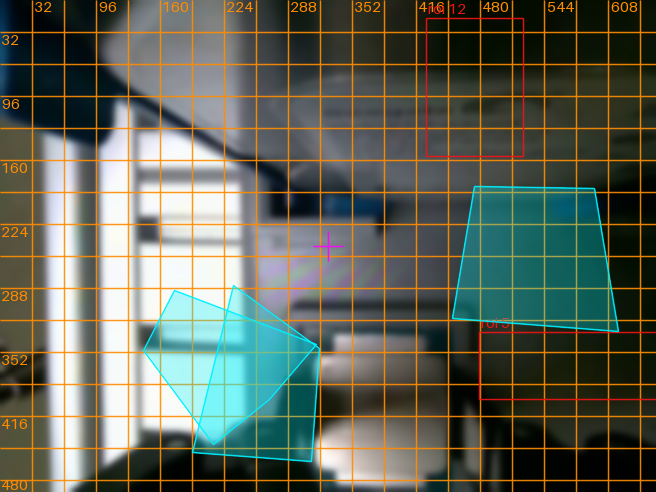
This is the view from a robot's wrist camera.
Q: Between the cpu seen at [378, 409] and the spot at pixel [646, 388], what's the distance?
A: about 0.087 metres
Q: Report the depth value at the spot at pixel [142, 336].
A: about 0.181 metres
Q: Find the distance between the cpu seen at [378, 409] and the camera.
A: about 0.143 metres
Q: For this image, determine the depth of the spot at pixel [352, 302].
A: about 0.160 metres
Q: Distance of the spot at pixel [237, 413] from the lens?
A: about 0.174 metres
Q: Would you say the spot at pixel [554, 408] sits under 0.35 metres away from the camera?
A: yes
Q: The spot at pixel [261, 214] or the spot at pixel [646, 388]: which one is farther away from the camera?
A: the spot at pixel [646, 388]
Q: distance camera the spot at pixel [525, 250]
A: about 0.153 metres
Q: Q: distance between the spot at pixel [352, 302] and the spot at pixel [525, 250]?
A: about 0.058 metres
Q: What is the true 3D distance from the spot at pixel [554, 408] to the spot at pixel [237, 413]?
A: about 0.108 metres
